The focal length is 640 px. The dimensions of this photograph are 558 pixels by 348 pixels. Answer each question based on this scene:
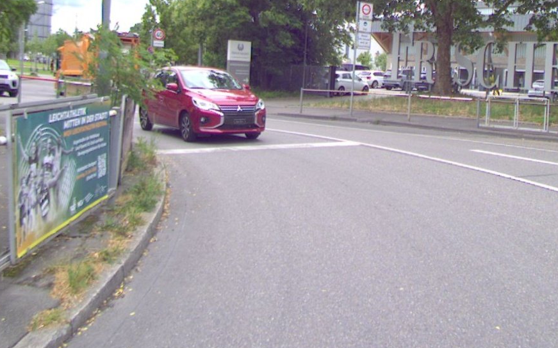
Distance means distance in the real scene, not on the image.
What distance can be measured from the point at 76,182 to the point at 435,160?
22.2 feet

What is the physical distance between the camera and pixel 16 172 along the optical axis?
400 centimetres

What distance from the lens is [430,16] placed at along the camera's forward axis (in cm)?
2733

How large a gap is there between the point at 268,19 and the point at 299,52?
28.7 feet

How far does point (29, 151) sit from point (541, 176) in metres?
7.13

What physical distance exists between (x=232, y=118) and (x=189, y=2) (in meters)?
23.8

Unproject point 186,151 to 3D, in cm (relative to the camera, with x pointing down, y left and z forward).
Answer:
(-37, 157, 1088)

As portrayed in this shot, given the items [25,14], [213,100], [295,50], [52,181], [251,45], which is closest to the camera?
[52,181]

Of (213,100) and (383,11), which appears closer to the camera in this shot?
(213,100)

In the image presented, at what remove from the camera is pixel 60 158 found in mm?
4722

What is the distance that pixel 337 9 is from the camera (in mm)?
27732

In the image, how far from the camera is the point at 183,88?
1277 centimetres

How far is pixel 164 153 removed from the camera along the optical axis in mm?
10593

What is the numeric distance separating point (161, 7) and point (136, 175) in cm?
4300

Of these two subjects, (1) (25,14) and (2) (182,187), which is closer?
(2) (182,187)

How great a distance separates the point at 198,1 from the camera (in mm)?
34457

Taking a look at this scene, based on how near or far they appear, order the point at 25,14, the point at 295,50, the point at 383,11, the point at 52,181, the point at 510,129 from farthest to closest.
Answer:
the point at 25,14 → the point at 295,50 → the point at 383,11 → the point at 510,129 → the point at 52,181

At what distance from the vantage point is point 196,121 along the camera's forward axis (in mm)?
12285

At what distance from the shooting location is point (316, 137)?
1339 centimetres

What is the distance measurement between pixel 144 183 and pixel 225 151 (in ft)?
13.9

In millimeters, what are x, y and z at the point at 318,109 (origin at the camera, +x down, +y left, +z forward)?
(-2518, -1606, 25743)

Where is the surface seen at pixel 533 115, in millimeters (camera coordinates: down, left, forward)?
(-1947, -8778, 21718)

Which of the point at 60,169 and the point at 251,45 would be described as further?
the point at 251,45
